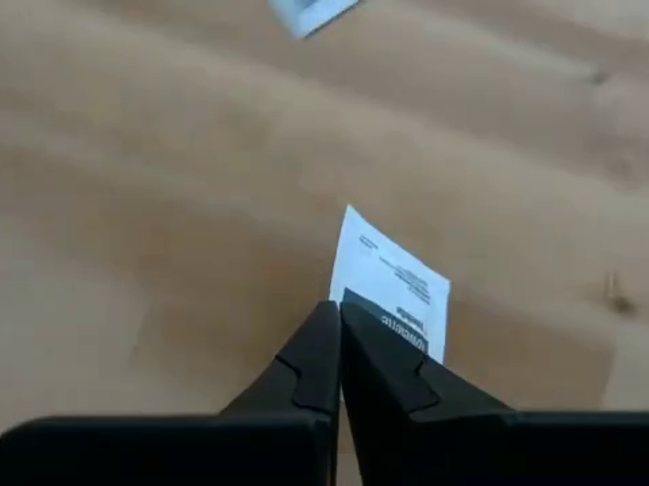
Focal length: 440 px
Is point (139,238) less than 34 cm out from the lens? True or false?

true

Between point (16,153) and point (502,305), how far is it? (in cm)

17.5 cm

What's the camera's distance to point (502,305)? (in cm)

15.3 cm

